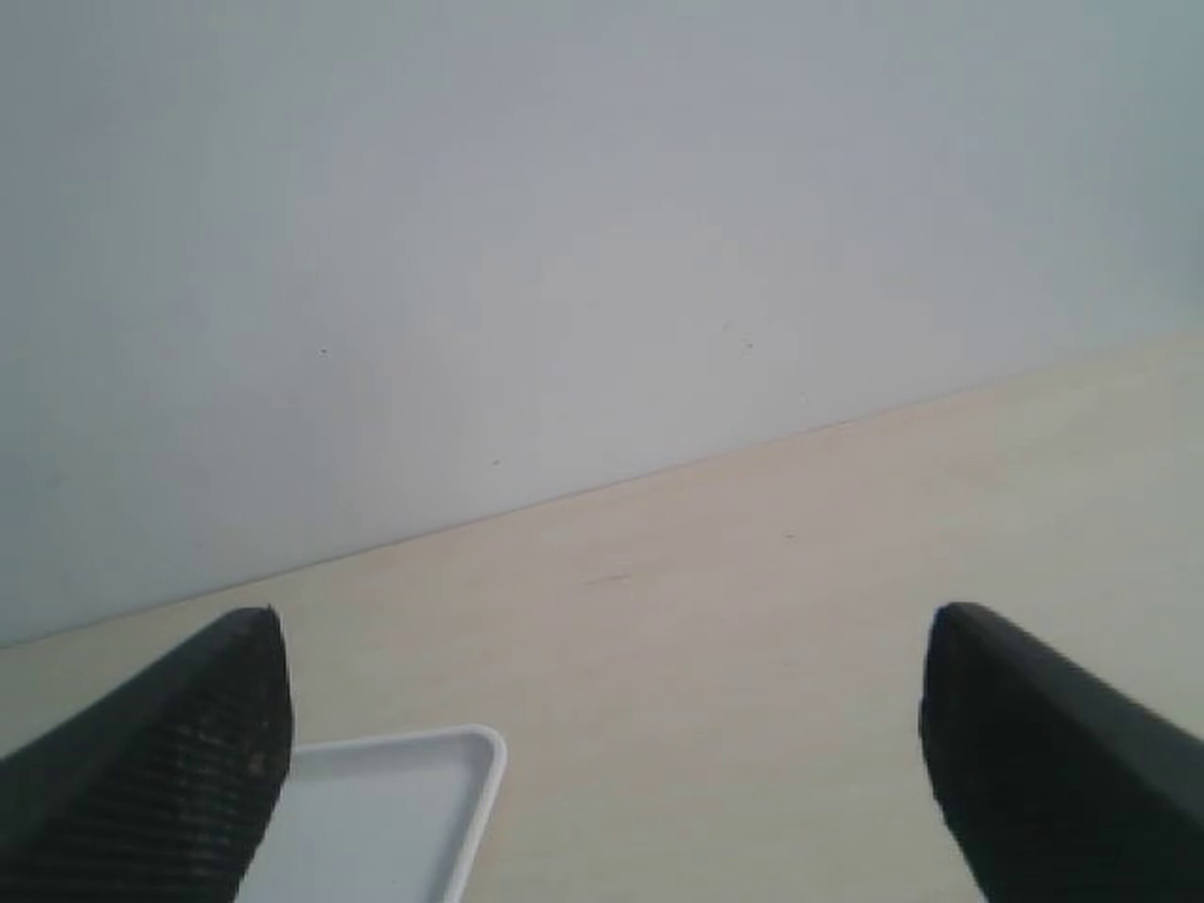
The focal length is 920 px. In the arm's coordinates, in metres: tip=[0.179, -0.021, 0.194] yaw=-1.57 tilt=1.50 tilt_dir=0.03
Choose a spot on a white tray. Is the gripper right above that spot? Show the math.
White tray: at (379, 819)
Spot straight below the gripper: below the image
Error right in the image ≈ -0.178 m
Error up in the image ≈ 0.232 m
Image right, in the arm's axes = (cos(yaw), sin(yaw)) = (cos(-1.57), sin(-1.57)) = (0.001, -1.000)
Image up, in the arm's axes = (-sin(yaw), cos(yaw)) = (1.000, 0.001)
Move = error right × image right + error up × image up = -0.178 × (0.001, -1.000) + 0.232 × (1.000, 0.001) = (0.232, 0.178) m
Goal = tip + move = (0.179, -0.021) + (0.232, 0.178) = (0.411, 0.157) m
Distance to move = √(0.232² + 0.178²) = 0.292 m
Lined up (within 0.02 m)? 0.292 ≥ 0.02, so no
